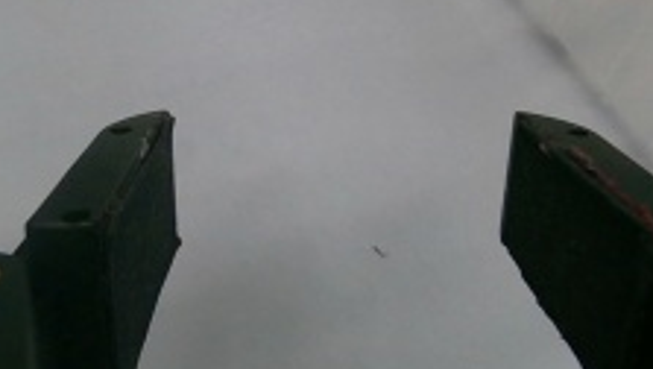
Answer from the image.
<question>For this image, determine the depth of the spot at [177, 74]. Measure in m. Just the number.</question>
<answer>0.188</answer>
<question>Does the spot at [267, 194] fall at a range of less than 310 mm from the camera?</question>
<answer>Yep</answer>
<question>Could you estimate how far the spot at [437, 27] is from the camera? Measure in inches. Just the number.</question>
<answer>8.3</answer>
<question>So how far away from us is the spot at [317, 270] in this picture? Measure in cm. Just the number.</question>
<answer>16.3</answer>
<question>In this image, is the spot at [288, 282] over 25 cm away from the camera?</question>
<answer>Nope</answer>
